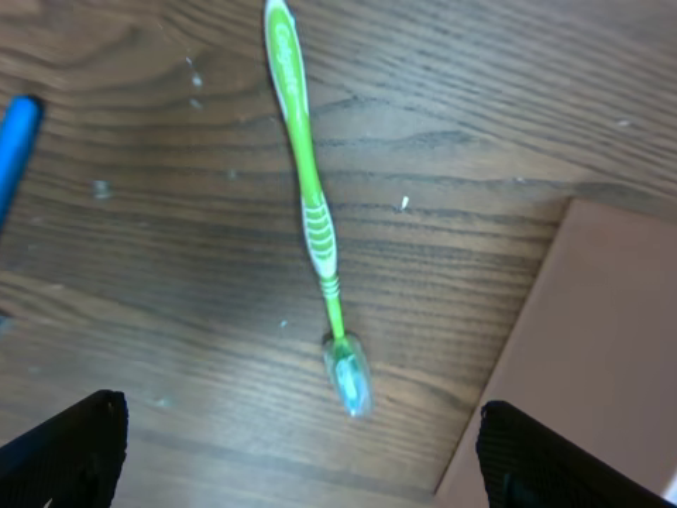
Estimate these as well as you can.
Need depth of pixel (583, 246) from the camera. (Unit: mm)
Around 202 millimeters.
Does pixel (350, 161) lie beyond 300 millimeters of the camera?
Nope.
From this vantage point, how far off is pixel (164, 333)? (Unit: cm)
Around 22.2 centimeters.
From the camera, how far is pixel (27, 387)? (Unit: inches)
Around 8.7 inches.
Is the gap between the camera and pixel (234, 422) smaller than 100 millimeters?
Nope.
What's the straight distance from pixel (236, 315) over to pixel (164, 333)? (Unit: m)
Around 0.037 meters.
